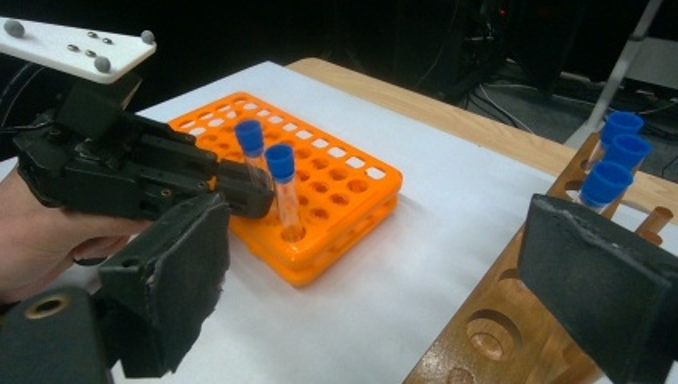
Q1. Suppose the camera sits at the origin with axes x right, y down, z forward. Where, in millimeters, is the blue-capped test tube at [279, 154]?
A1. (-33, -21, 193)

